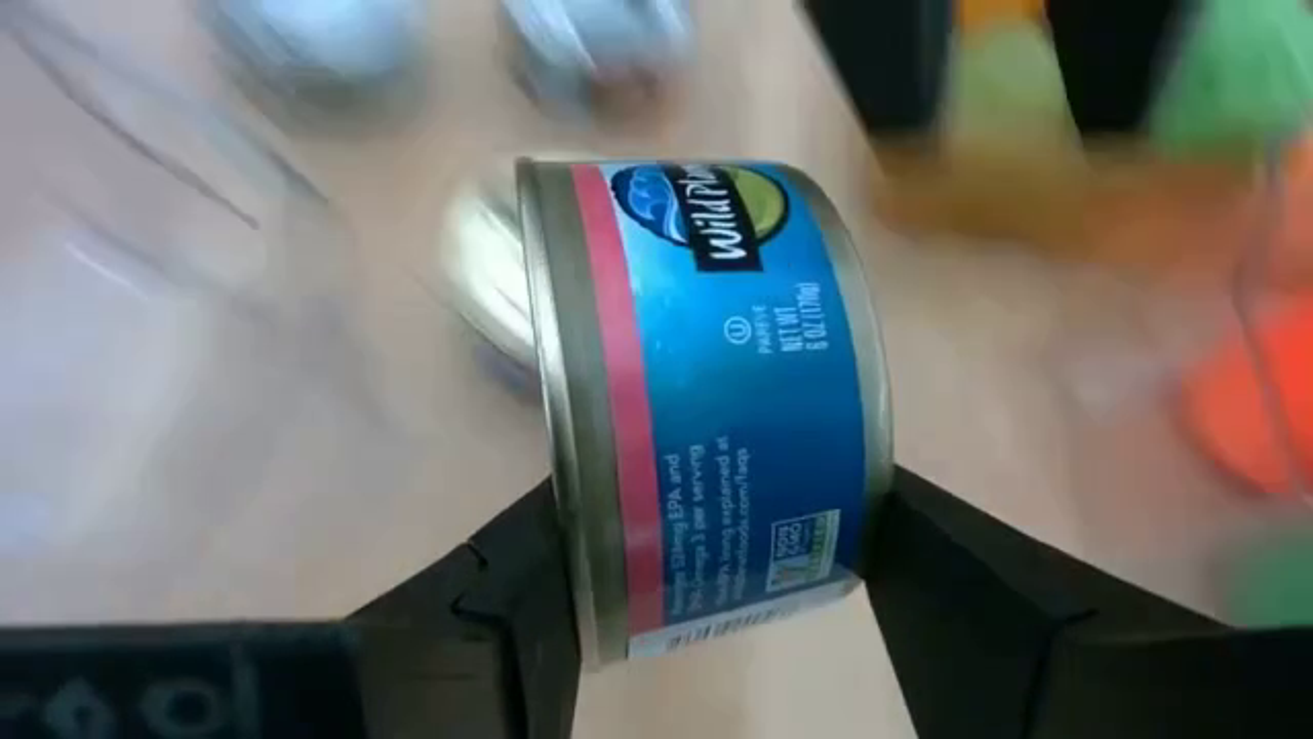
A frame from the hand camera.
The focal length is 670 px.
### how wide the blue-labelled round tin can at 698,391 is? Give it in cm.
4.2

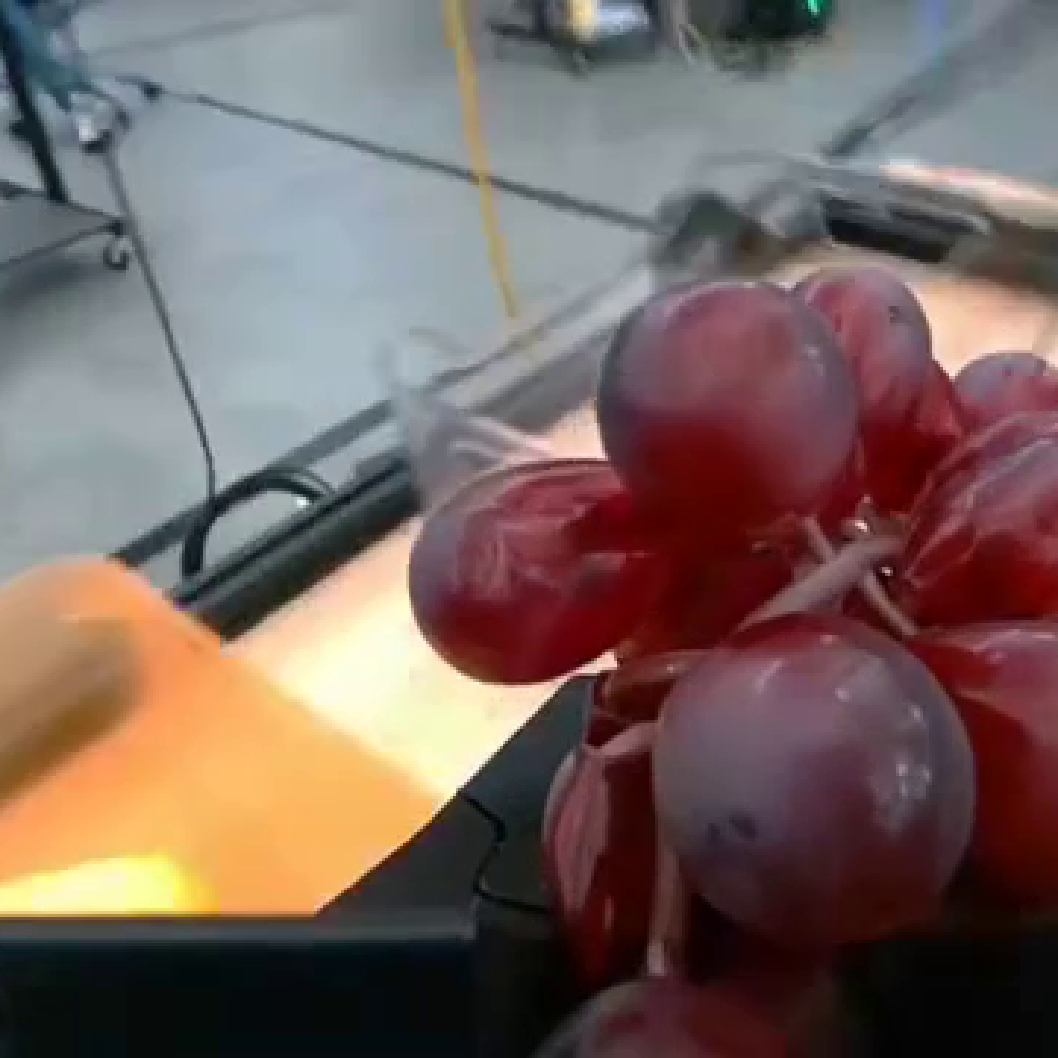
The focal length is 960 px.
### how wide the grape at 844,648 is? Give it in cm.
2.1

